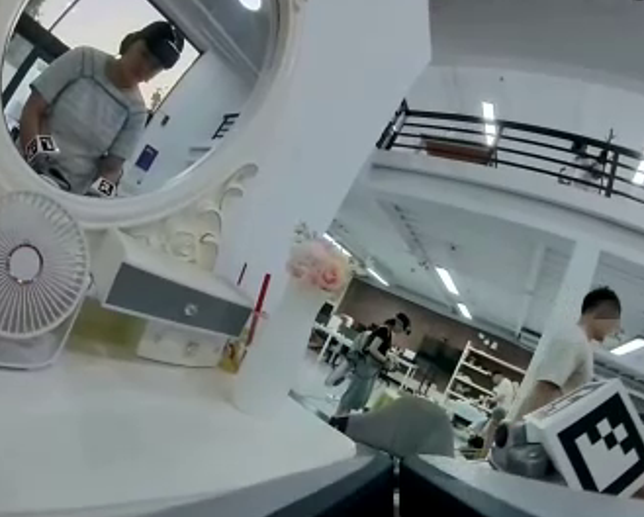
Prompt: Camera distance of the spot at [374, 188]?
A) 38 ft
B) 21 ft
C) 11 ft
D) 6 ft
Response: C) 11 ft

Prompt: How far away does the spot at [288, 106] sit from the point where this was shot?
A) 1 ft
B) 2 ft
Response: B) 2 ft

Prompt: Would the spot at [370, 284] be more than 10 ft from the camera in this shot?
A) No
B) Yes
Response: B) Yes

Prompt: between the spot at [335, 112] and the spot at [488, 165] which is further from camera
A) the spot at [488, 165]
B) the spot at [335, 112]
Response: A) the spot at [488, 165]

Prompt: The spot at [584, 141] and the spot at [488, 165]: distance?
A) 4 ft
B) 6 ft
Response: A) 4 ft

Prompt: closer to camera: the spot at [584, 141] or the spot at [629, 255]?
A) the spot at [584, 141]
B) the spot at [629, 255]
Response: B) the spot at [629, 255]

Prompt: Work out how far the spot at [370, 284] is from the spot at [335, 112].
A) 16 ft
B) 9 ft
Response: A) 16 ft

